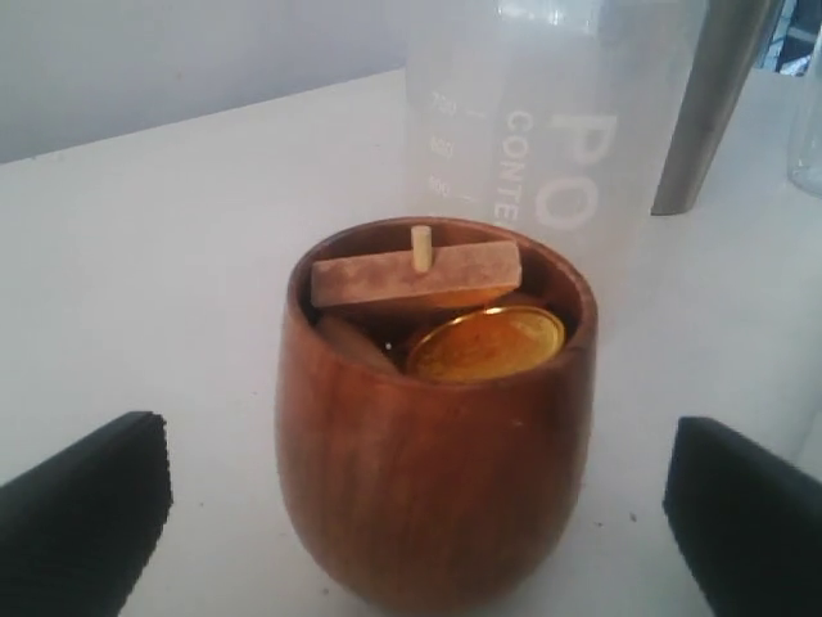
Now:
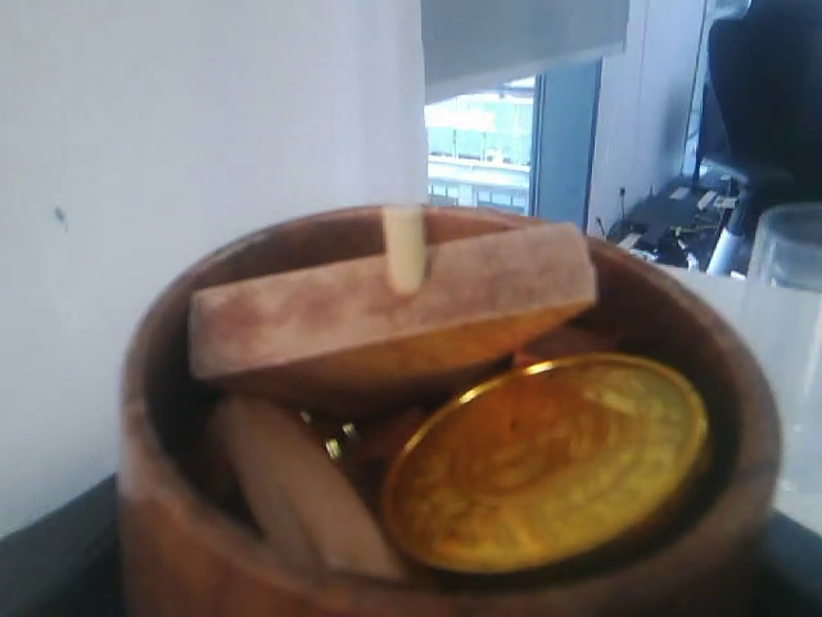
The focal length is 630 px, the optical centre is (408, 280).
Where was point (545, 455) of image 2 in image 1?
moved
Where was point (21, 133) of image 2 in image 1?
out of view
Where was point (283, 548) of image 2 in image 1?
on the gripper
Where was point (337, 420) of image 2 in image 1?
moved
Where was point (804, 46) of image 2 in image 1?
out of view
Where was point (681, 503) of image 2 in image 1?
moved
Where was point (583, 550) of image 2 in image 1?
moved
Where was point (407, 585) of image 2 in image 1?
on the gripper
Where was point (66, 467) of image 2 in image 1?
[129, 131]
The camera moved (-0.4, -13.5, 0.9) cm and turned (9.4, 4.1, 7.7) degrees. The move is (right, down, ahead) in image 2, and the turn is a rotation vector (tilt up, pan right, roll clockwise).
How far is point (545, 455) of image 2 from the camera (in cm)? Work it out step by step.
Match in image 1: it moved, so can't triangulate
Depth ≈ 8.5 cm
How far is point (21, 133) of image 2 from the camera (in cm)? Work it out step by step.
Match in image 1: out of view, so can't triangulate
Depth ≈ 37.5 cm
